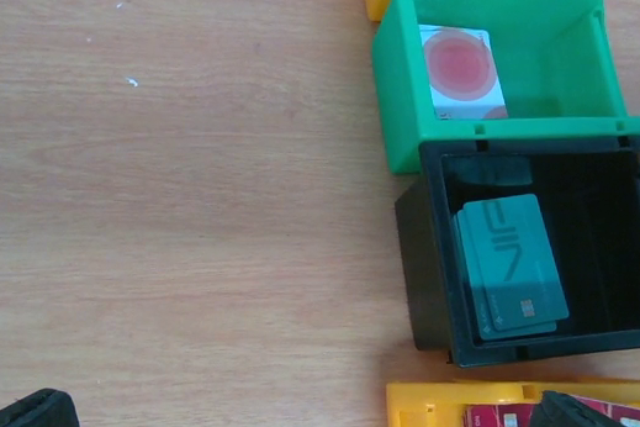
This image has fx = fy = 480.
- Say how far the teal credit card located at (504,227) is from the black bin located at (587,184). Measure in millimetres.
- 71 millimetres
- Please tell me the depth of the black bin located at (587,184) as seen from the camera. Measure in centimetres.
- 33.2 centimetres
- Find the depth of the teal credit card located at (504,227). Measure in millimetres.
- 320 millimetres
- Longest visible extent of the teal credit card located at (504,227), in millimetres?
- 85 millimetres
